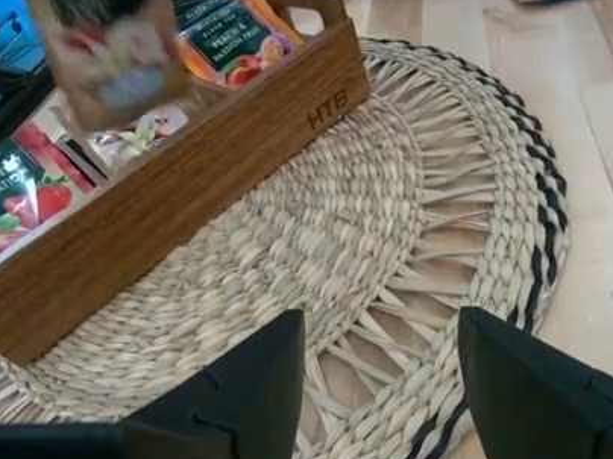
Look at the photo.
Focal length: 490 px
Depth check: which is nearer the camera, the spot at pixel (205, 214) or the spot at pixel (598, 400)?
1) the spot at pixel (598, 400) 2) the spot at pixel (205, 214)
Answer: 1)
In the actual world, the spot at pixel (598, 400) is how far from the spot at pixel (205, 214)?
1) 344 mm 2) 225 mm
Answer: 2)
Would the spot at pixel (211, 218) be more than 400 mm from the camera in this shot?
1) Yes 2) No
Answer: 2)
